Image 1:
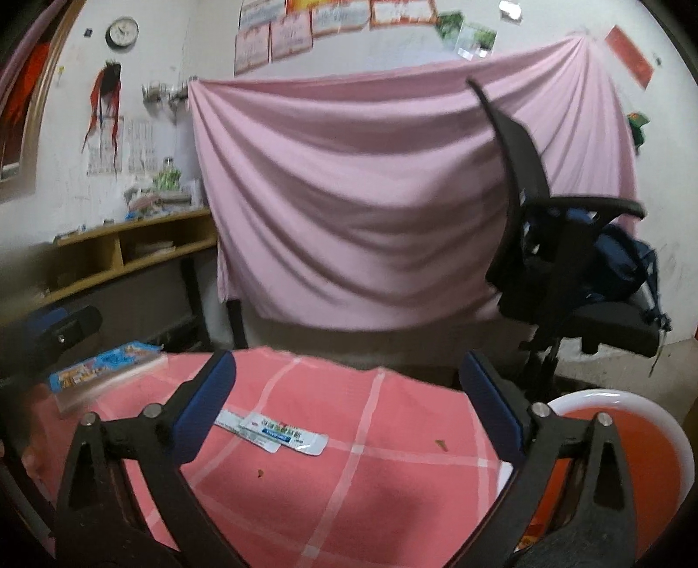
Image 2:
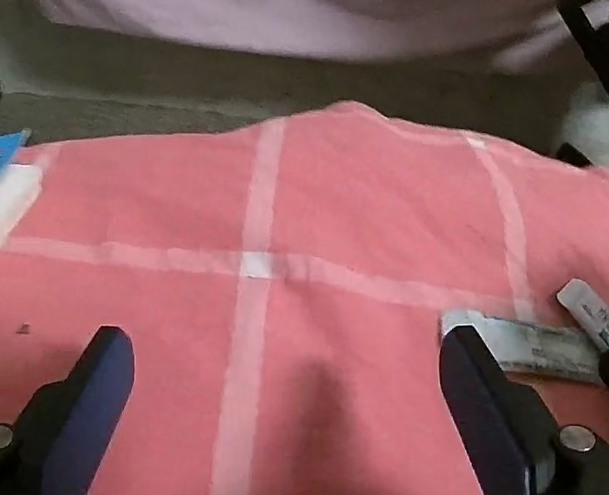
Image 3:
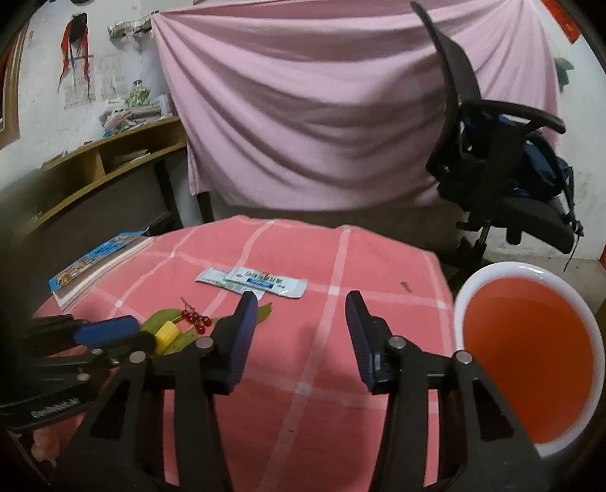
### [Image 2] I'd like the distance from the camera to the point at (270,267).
167 mm

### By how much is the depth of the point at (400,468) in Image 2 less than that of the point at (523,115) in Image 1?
520 mm

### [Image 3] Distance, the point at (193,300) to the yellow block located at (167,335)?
54 mm

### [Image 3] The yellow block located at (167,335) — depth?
150 mm

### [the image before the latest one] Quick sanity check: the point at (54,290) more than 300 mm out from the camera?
no

